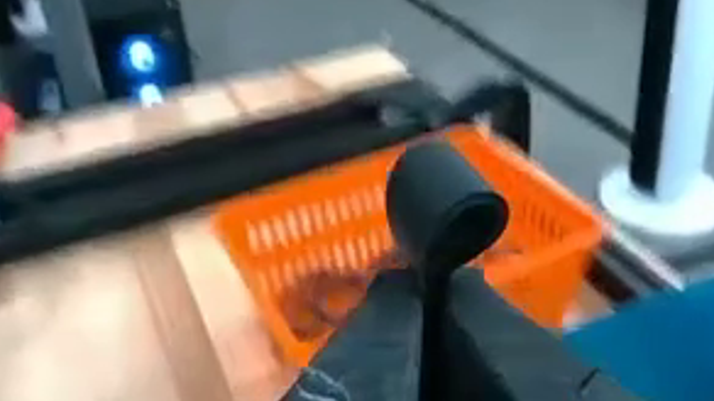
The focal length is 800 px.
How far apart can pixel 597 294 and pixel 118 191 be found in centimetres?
28.7

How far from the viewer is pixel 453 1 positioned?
10.490 ft

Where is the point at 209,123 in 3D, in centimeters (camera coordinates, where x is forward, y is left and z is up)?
(58.9, 11.0, 5.7)

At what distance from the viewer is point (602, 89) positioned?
2415 mm

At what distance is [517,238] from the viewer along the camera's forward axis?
401 millimetres

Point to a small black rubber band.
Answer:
(441, 201)

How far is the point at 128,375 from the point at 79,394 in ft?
0.075

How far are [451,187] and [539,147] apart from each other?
2127mm

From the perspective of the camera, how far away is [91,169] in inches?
19.78

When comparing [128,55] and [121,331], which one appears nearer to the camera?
[121,331]

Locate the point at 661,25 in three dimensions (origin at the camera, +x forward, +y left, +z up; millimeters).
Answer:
(1664, -645, 371)

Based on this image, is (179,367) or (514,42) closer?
(179,367)

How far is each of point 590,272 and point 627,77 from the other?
7.342 feet

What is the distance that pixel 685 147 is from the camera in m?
1.802

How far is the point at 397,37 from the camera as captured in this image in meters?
2.863

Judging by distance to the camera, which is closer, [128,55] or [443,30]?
[128,55]

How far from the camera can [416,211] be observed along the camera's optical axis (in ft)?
0.330

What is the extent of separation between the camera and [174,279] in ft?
1.422
